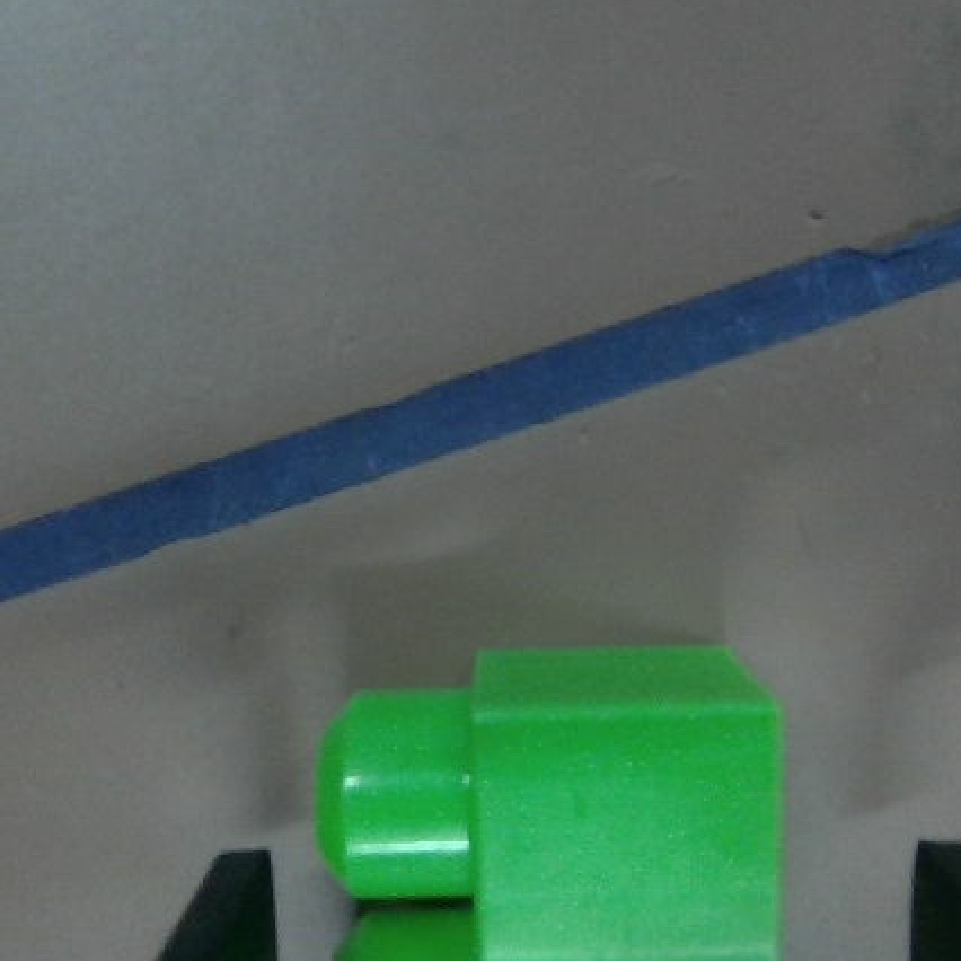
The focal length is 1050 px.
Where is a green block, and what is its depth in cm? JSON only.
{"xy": [587, 797], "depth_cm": 12.6}
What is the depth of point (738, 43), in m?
0.150
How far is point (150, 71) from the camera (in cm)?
14.9
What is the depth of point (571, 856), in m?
0.127
